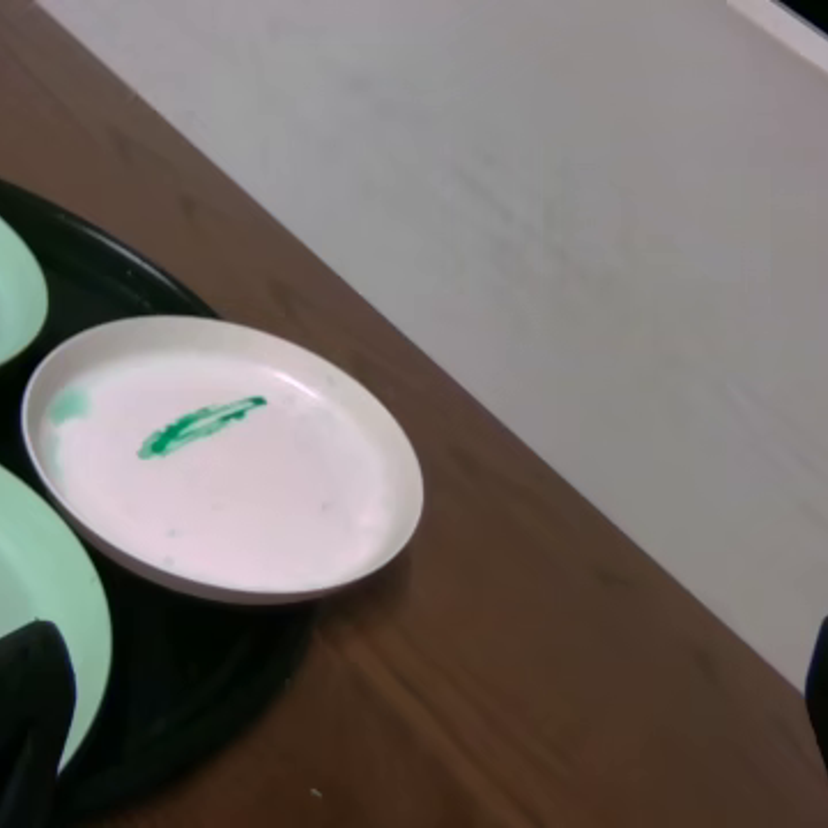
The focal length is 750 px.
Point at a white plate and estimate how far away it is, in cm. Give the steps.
Pixel: (226, 461)
Edge pixels: (24, 405), (418, 518)
Apparent size = √((418 − 24)² + (518 − 405)²) = 410 px
Physical size ≈ 18.8 cm
Distance from the camera = focal length × physical size / apparent size = 750 × 18.8 / 410 = 34.4 cm
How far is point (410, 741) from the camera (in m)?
0.324
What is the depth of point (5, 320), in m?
0.351
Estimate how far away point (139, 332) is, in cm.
38.1
